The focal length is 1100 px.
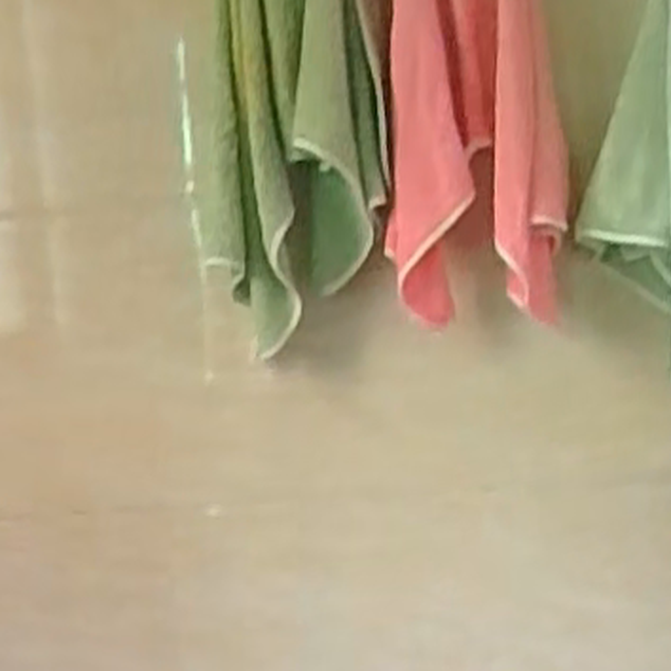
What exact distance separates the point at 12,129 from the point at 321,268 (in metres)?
0.358

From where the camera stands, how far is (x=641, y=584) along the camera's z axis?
40.72 inches

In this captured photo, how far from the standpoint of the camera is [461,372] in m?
1.050

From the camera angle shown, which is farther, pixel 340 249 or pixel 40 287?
pixel 40 287

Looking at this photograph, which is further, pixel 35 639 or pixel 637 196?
pixel 35 639

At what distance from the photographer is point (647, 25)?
0.989 meters

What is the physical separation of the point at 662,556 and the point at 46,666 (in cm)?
63.5

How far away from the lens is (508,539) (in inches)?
41.18

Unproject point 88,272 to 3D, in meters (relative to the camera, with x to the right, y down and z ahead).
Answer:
(-0.245, -0.062, 1.099)

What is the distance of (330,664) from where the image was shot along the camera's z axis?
108.0 centimetres

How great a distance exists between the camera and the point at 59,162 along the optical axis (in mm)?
1074

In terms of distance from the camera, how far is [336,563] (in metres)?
1.061

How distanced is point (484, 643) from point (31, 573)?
468mm

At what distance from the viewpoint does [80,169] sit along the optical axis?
106.5 cm

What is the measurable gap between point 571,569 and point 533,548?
0.138ft

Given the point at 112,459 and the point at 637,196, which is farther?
the point at 112,459

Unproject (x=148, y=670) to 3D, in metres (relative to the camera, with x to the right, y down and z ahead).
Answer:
(-0.192, 0.344, 1.109)

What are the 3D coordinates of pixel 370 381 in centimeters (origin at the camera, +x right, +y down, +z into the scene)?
(3.4, 4.5, 105.3)

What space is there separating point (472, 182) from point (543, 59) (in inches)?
5.94

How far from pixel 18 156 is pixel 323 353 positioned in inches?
14.14

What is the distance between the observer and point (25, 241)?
1.106 meters
